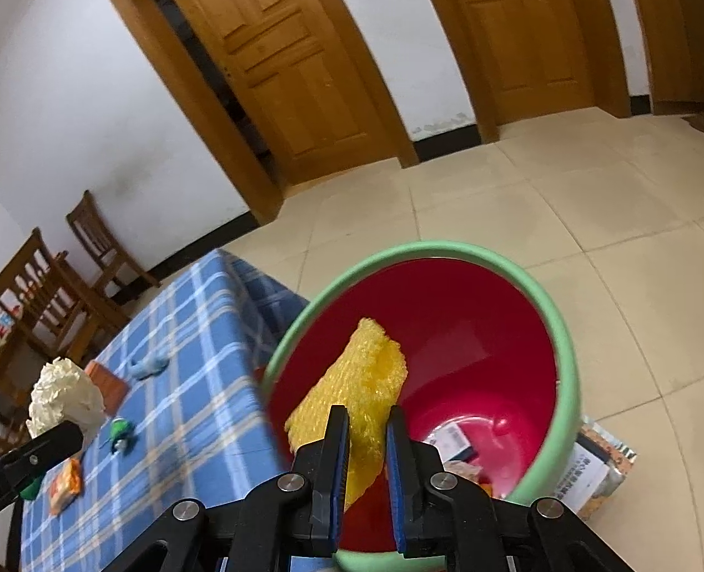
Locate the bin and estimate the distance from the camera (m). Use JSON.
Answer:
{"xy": [567, 358], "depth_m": 0.157}

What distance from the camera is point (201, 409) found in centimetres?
23.4

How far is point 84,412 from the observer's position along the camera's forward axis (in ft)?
0.467

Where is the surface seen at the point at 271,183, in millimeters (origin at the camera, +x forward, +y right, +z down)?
(2086, -511, -662)

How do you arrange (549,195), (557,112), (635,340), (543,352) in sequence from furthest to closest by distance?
(557,112)
(549,195)
(635,340)
(543,352)

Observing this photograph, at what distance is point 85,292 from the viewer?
135.8 centimetres

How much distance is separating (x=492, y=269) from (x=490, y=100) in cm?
167.8

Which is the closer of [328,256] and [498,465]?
[498,465]

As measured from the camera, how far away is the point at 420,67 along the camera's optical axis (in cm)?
137.7

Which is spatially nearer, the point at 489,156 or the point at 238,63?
the point at 489,156

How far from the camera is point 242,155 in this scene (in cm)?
185.7

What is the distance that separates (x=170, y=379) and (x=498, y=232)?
106.4 centimetres

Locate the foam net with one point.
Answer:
(359, 386)

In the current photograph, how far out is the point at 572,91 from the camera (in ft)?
4.900

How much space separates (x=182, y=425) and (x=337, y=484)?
216mm

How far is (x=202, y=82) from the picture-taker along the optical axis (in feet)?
5.143

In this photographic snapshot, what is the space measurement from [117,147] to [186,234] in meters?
0.778

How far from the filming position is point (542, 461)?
12.7cm

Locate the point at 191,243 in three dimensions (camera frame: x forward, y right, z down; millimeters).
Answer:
(2114, -1069, -304)
